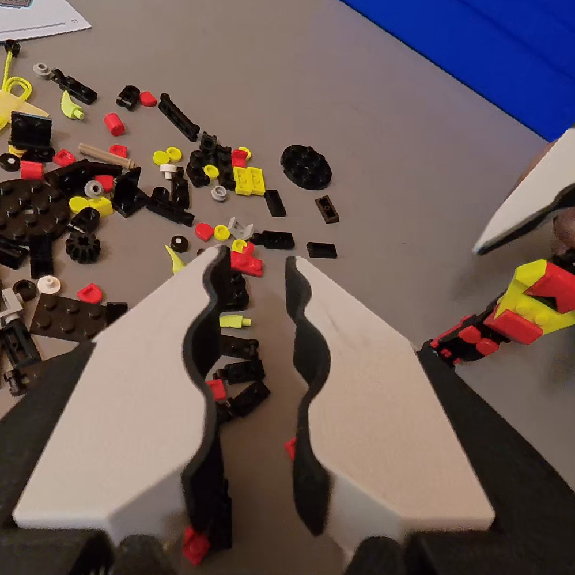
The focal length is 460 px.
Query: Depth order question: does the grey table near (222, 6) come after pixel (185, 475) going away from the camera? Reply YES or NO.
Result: YES
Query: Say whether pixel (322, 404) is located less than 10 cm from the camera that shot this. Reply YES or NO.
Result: YES
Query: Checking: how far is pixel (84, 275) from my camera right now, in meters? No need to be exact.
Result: 0.18 m
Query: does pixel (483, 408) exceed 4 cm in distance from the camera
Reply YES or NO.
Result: YES
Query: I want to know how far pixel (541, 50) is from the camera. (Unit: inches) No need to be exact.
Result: 15 in
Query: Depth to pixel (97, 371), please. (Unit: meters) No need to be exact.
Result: 0.09 m
